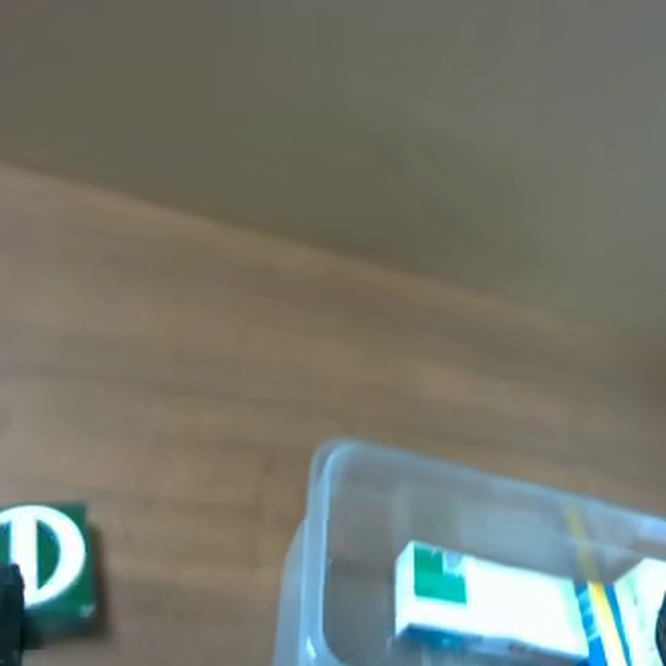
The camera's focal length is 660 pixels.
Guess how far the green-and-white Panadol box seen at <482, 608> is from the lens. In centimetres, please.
39.0 cm.

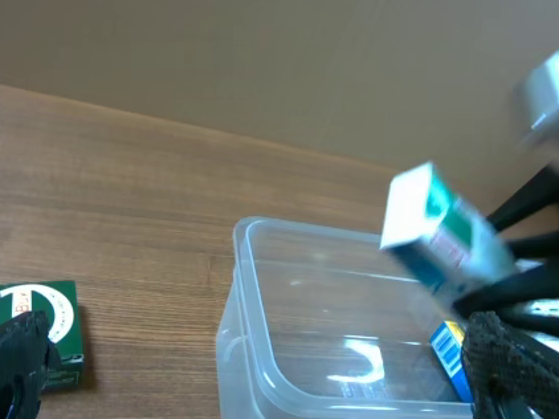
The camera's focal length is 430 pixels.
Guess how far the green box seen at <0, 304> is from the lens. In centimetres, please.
25.5 cm.

